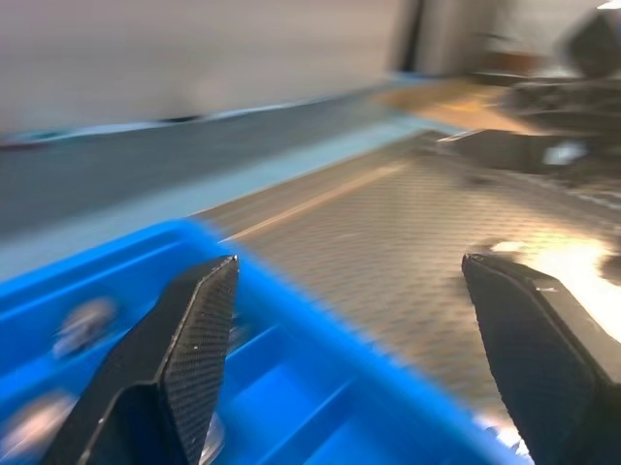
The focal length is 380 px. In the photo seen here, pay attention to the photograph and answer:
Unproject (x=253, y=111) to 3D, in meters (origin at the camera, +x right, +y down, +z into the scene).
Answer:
(-0.115, -0.238, 0.745)

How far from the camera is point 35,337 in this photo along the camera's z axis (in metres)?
0.226

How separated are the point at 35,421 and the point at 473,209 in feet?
1.411

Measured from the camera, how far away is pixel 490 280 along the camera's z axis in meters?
0.090

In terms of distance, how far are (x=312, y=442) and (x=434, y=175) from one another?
0.410m

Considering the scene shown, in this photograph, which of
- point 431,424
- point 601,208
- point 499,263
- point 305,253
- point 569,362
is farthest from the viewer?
point 601,208

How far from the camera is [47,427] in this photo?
173mm

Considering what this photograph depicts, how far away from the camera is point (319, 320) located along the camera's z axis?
0.697 ft

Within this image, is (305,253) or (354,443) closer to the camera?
(354,443)

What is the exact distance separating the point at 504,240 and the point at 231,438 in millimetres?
323

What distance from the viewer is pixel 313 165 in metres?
0.536

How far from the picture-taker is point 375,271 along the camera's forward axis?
0.339 metres

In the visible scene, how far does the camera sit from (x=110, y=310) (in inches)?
9.75

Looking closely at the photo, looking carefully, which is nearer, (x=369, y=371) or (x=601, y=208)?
(x=369, y=371)

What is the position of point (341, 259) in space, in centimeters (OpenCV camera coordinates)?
(2.6, 2.4, 35.5)

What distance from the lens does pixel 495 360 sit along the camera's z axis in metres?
0.088

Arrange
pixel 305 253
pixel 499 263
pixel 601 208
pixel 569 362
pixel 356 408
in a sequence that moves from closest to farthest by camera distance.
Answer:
1. pixel 569 362
2. pixel 499 263
3. pixel 356 408
4. pixel 305 253
5. pixel 601 208

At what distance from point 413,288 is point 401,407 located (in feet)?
0.512

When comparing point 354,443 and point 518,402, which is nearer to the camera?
point 518,402

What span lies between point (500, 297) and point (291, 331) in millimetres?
151

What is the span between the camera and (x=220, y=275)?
0.092 m

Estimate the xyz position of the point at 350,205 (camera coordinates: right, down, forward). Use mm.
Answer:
(44, -32, 441)

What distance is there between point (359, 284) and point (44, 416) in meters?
0.227
